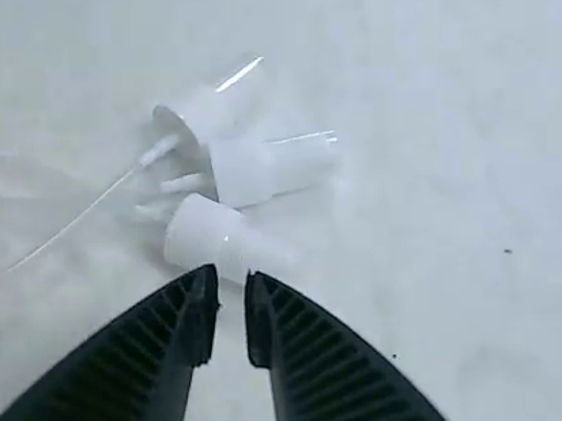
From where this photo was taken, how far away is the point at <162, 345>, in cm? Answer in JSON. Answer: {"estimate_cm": 10.9}
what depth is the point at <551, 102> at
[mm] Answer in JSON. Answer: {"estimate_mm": 246}
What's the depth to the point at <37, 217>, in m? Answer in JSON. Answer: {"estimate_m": 0.221}
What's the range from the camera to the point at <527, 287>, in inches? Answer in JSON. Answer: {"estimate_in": 8.2}
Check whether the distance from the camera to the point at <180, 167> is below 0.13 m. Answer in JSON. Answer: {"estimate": false}
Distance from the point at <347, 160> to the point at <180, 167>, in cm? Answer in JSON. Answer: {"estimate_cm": 6.4}
